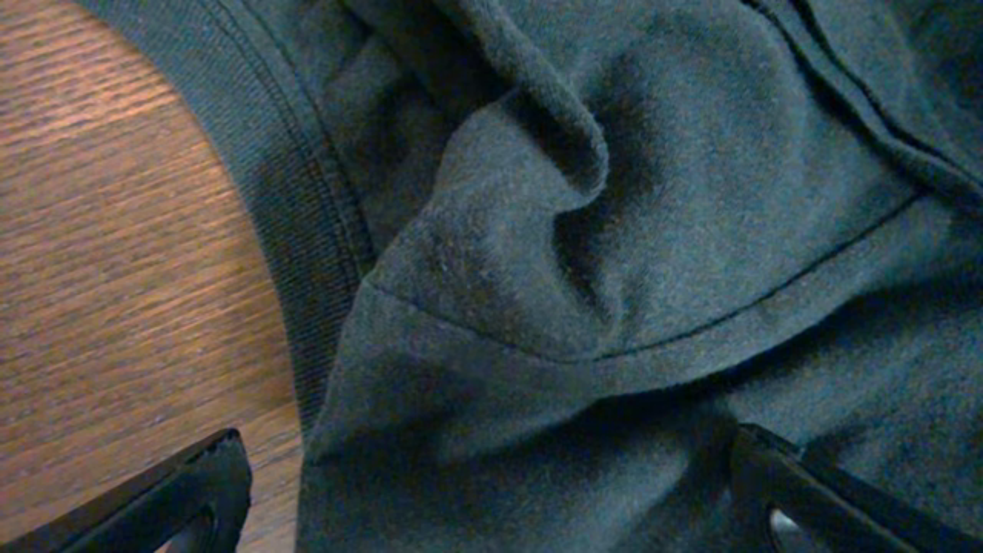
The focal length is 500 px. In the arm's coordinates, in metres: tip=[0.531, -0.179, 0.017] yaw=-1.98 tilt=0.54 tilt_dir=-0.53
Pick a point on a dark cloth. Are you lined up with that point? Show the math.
Dark cloth: at (633, 197)
Going straight down, the gripper lands at: (485, 445)
Offset right in the image ≈ 0.029 m
Offset up in the image ≈ 0.049 m
Image right, in the arm's axes = (cos(yaw), sin(yaw)) = (cos(-1.98), sin(-1.98)) = (-0.398, -0.917)
Image up, in the arm's axes = (-sin(yaw), cos(yaw)) = (0.917, -0.398)
Move = offset right × image right + offset up × image up = 0.029 × (-0.398, -0.917) + 0.049 × (0.917, -0.398) = (0.033, -0.046) m
Target = tip + move = (0.531, -0.179) + (0.033, -0.046) = (0.564, -0.225) m
Distance to move = √(0.033² + (-0.046)²) = 0.057 m
Lined up (within 0.02 m)? 0.057 ≥ 0.02, so no
